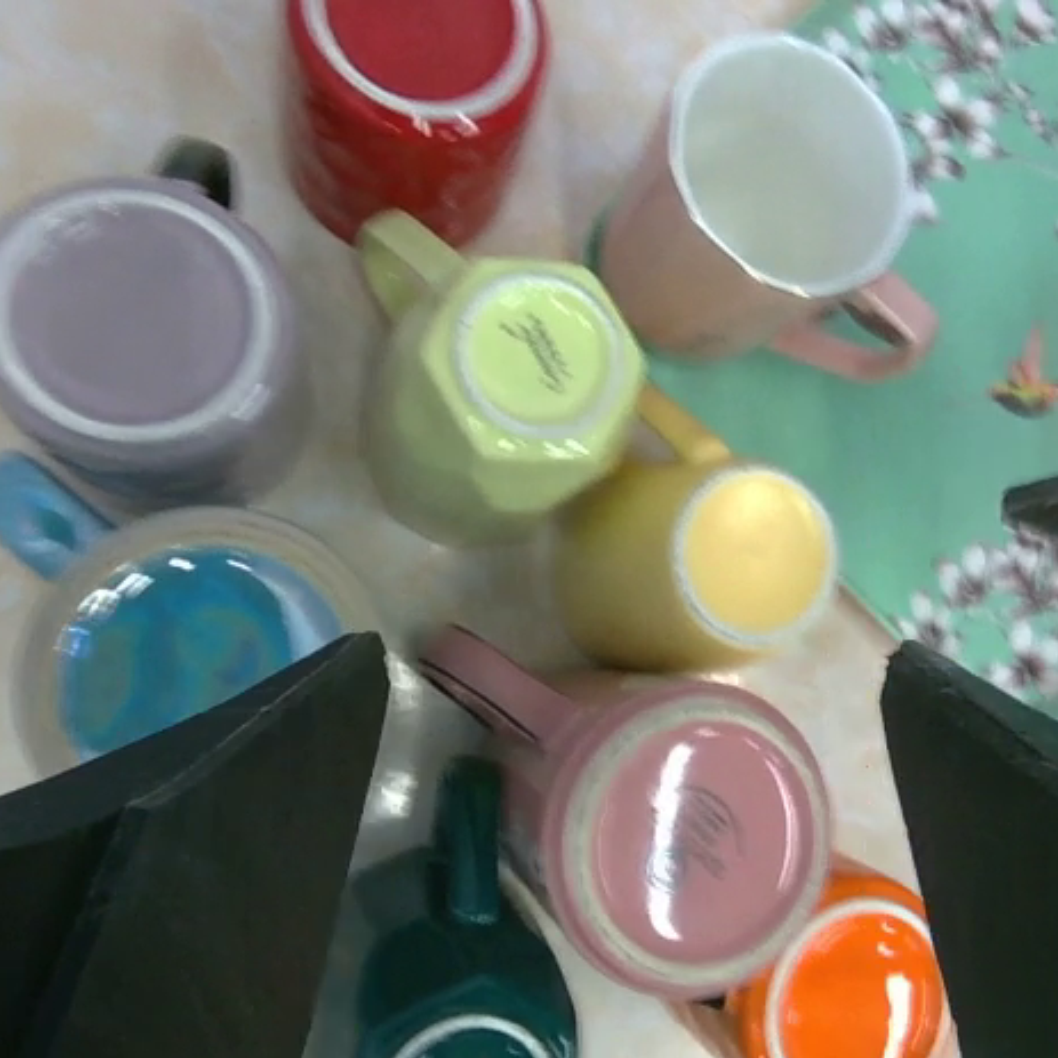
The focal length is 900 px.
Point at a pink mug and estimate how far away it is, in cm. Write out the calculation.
Location: (668, 816)
Opposite edges: (583, 954), (642, 680)
Size in the image = sqrt((642 - 583)**2 + (954 - 680)**2) = 280 px
Physical size ~ 7.3 cm
Distance = focal length * physical size / size in the image = 900 * 7.3 / 280 = 23.5 cm
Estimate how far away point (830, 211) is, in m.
0.302
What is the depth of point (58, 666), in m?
0.200
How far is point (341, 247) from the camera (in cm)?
34.2
